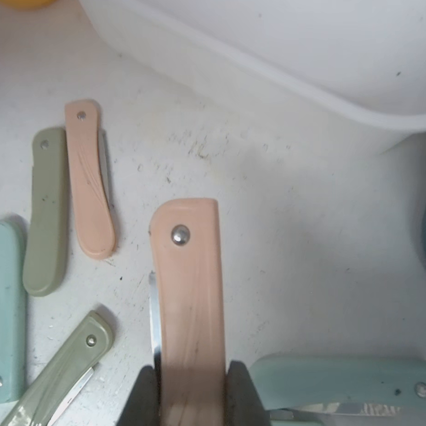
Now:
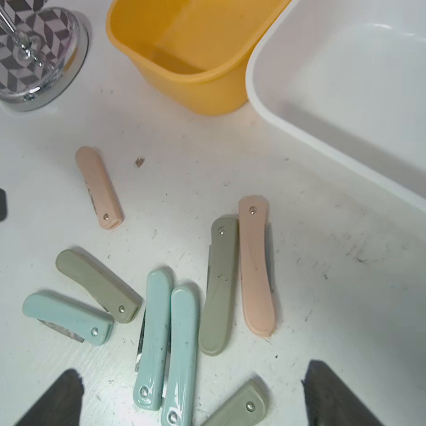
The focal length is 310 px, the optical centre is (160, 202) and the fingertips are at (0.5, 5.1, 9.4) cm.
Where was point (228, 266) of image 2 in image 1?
[55, 185]
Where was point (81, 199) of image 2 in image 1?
out of view
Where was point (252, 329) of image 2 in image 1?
[89, 253]
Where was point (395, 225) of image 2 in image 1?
[234, 112]
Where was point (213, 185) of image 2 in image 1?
[33, 94]
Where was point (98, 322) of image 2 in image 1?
out of view
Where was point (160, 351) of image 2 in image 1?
out of view
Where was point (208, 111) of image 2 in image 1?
[21, 3]
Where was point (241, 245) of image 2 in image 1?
[70, 158]
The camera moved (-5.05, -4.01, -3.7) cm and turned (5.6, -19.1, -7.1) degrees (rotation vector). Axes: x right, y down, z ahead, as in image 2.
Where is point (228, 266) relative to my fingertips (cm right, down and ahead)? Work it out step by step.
In image 1: (55, 185)
Lens distortion: small
With the camera's turn undone = (55, 185) rotated by (-5.6, 19.1, 7.1) degrees = (163, 210)
Parallax in x = 163 - 228 = -65 px
Pixels from centre = 163 - 160 = 3 px
Depth = (focal length * move right - pixels from centre * move ahead) / parallax = (310 * (-5.05) - 3 * (-3.7)) / (-65) = (-1565.5 - (-11.1)) / (-65) = -1554.4 / (-65) = 23.9 cm
Right of the camera ~ 5.3 cm
Down from the camera ~ 4.6 cm
From the fingertips = (right, down, depth) - fingertips = (5.3, 4.6, 23.9) - (0.5, 5.1, 9.4) = (4.8, -0.5, 14.5) cm
If I closed now, would that point be between the fingertips? no
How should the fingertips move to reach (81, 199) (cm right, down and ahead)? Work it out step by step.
In image 1: out of view, so can't triangulate
Depth ~ 31.8 cm
Right of the camera = (x - centre x) * depth / focal length = (81 - 160) * 31.8 / 310 = -8.1 cm
Down from the camera = (y - centre y) * depth / focal length = (199 - 202) * 31.8 / 310 = -0.3 cm
From the fingertips = (right, down, depth) - fingertips = (-8.1, -0.3, 31.8) - (0.5, 5.1, 9.4) = (-8.6, -5.4, 22.4) cm
If I closed now, would that point be between the fingertips? no
